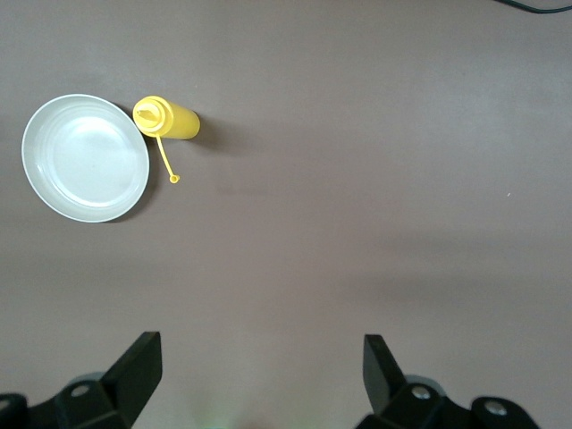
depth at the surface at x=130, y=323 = 61.9 cm
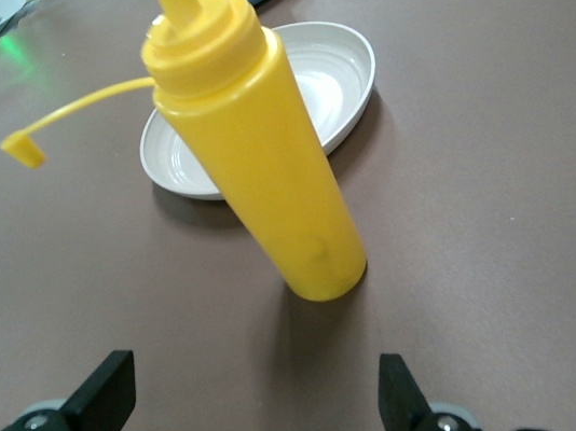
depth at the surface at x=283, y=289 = 23.9 cm
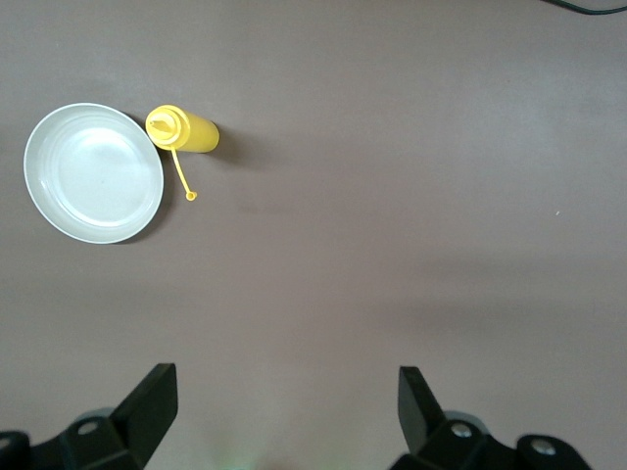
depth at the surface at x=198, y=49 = 52.5 cm
